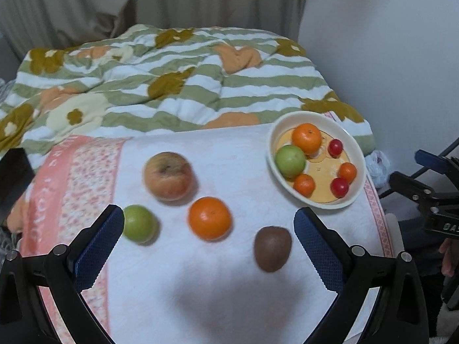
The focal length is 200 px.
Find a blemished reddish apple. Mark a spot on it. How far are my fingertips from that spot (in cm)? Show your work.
Where the fingertips would meet: pixel (209, 202), depth ≈ 13.1 cm
Blemished reddish apple: pixel (169, 176), depth ≈ 25.9 cm
Forward = object depth − fingertip depth = 25.9 − 13.1 = 12.8 cm
Right of the fingertips ≈ -5.3 cm
Down from the fingertips ≈ 0.0 cm
Distance = √(forward² + right² + down²) = √(12.8² + (-5.3)² + 0.0²) = 13.9 cm
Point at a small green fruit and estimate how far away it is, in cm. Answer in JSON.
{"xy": [140, 224], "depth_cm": 23.6}
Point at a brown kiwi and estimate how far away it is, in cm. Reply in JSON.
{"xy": [273, 248], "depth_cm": 22.3}
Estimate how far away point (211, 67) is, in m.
0.744
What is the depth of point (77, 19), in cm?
86.3
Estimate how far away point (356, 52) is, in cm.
67.9
